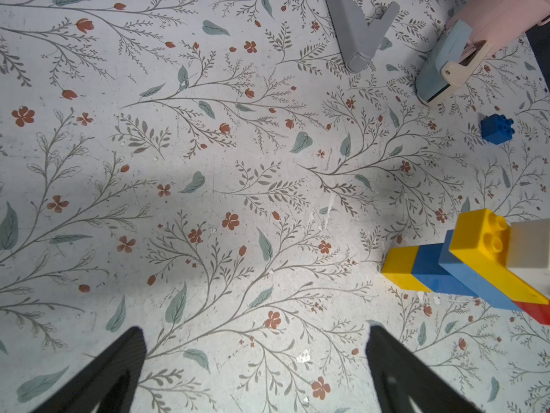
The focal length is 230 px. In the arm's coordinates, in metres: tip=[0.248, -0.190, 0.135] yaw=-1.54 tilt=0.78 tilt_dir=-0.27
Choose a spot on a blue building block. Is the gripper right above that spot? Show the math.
Blue building block: pixel (453, 272)
Where the gripper would land: (216, 303)
Offset right in the picture ~ 0.179 m
Offset up in the picture ~ 0.025 m
Picture right, in the arm's axes = (cos(yaw), sin(yaw)) = (cos(-1.54), sin(-1.54)) = (0.031, -1.000)
Picture up, in the arm's axes = (-sin(yaw), cos(yaw)) = (1.000, 0.031)
Move = offset right * picture right + offset up * picture up = 0.179 * (0.031, -1.000) + 0.025 * (1.000, 0.031) = (0.031, -0.178) m
Target = tip + move = (0.248, -0.190) + (0.031, -0.178) = (0.279, -0.368) m
Distance to move = sqrt(0.031**2 + (-0.178)**2) = 0.181 m
Lined up (within 0.02 m)? 0.181 >= 0.02, so no
